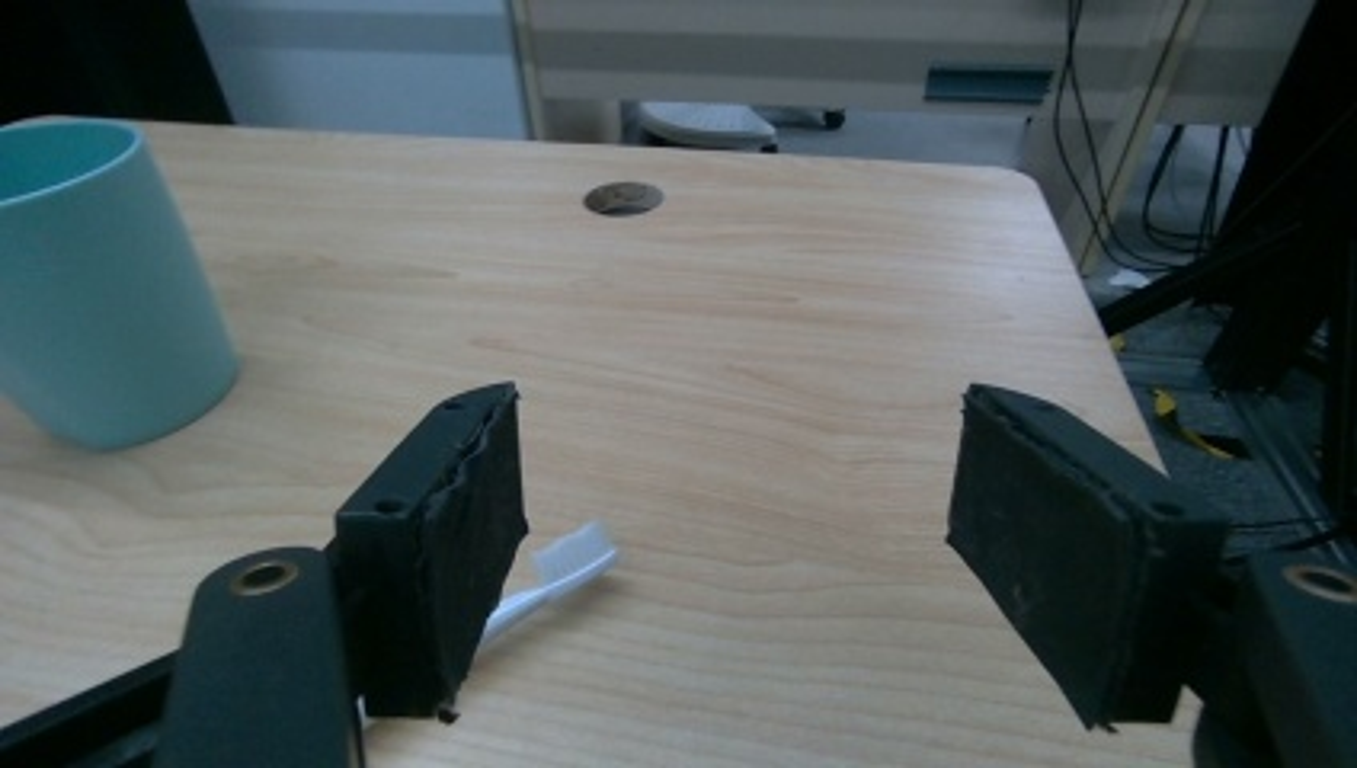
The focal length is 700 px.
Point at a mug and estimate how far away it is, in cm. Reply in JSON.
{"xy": [97, 289], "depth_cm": 22.9}
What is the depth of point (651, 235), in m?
0.387
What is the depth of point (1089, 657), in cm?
7.3
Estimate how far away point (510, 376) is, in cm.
29.3
